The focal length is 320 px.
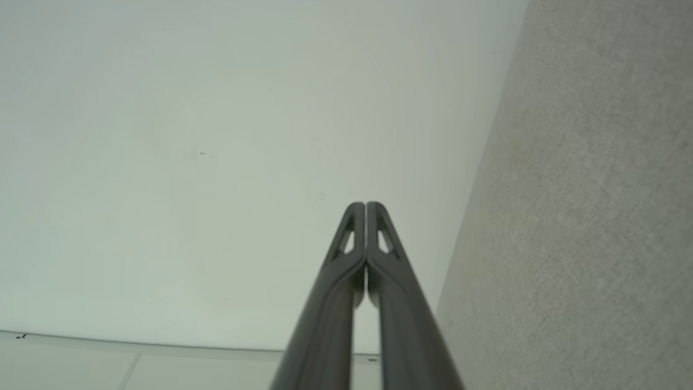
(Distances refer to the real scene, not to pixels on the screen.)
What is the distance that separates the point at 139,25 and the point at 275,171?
0.29m

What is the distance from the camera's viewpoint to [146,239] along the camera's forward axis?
0.65 meters

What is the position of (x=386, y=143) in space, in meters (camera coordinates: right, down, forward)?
(0.067, -0.087, 0.539)

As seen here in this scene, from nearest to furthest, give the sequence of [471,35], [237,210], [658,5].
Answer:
[658,5]
[471,35]
[237,210]

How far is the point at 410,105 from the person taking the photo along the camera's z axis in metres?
0.51

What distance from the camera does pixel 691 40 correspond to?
0.12 m

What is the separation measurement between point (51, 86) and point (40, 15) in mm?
106

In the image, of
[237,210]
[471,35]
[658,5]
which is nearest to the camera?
[658,5]

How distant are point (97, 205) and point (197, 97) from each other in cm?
30.8

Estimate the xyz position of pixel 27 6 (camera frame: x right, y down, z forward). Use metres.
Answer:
(-0.468, -0.275, 0.458)

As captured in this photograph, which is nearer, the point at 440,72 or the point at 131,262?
the point at 440,72

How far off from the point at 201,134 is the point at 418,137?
36.3 cm

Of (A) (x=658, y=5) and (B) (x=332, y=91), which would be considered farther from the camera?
(B) (x=332, y=91)

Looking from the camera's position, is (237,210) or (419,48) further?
(237,210)

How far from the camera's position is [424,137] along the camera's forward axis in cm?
53.1

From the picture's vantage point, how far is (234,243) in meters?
0.66

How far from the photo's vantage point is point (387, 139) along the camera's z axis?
53.5 cm

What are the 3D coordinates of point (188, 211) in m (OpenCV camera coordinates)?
(-0.299, 0.031, 0.620)

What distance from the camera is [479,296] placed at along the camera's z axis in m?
0.35

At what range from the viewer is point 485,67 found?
47.7 centimetres

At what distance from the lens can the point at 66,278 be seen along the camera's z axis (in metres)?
0.70

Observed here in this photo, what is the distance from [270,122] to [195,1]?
0.636 feet

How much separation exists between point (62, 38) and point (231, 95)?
26.0 centimetres
